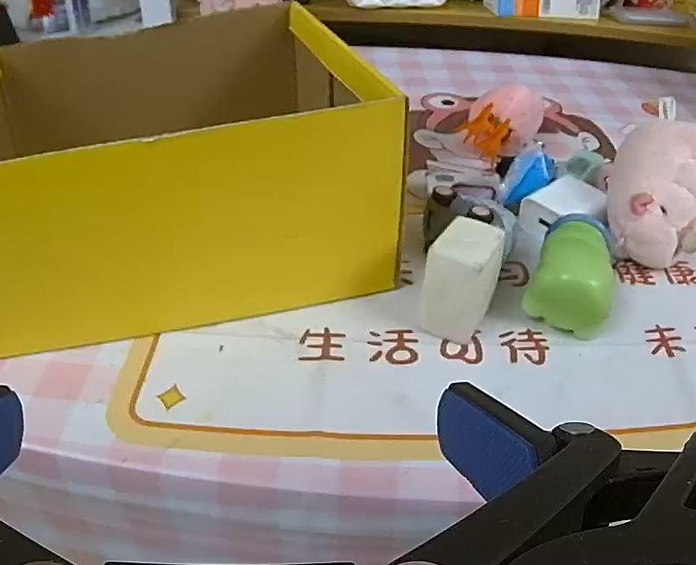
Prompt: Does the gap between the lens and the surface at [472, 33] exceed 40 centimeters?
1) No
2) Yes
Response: 2) Yes

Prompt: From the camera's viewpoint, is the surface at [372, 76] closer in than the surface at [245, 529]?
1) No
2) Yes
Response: 1) No

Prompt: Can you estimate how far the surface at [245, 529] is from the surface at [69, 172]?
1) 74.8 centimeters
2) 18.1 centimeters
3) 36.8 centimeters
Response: 2) 18.1 centimeters

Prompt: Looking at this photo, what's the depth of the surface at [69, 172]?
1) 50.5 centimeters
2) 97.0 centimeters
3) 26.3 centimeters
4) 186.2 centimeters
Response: 3) 26.3 centimeters

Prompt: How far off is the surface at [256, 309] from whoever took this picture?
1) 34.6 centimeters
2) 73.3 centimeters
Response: 1) 34.6 centimeters

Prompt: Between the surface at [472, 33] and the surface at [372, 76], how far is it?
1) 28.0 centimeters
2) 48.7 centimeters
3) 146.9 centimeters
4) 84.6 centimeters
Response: 2) 48.7 centimeters

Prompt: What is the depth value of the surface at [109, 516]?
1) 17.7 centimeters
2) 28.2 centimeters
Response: 2) 28.2 centimeters

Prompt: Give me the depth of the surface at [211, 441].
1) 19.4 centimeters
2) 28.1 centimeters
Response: 2) 28.1 centimeters

